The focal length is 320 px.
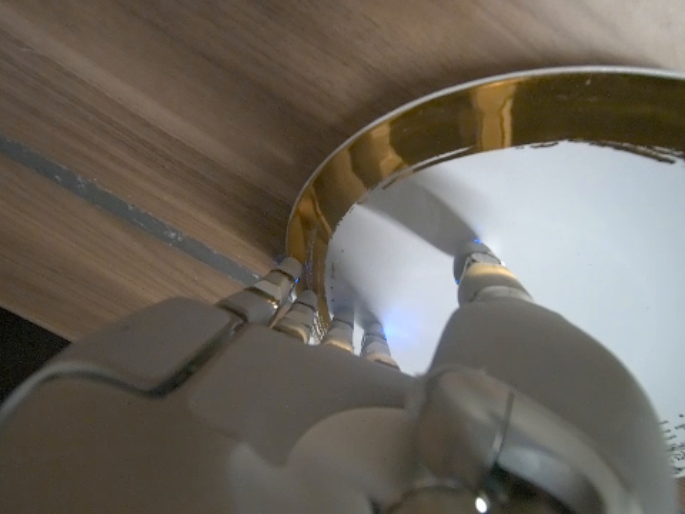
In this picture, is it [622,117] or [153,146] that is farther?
[153,146]

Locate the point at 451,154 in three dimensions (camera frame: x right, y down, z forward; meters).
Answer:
(0.037, -0.032, 0.106)

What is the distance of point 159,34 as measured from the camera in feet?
0.37

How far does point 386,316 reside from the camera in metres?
0.16

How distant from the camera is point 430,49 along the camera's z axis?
3.79 inches

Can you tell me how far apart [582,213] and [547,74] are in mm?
44

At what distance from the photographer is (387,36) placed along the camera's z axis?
9.7 centimetres

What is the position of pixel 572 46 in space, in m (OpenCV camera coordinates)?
(0.068, -0.057, 0.091)

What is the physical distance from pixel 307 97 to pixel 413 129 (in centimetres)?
3.7

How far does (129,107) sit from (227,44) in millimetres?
49

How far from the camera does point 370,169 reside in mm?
116

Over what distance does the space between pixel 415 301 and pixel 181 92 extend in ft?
0.41

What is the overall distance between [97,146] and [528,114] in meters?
0.17

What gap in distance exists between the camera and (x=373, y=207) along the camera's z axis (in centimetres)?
12.5

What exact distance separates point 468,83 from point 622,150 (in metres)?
0.05

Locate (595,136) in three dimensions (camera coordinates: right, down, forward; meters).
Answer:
(0.077, -0.034, 0.092)

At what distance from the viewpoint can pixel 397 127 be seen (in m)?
0.11

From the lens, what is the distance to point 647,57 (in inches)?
3.46

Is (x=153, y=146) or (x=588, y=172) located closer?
(x=588, y=172)

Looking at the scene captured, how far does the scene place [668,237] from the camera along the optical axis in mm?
104

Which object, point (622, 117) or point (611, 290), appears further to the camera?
point (611, 290)
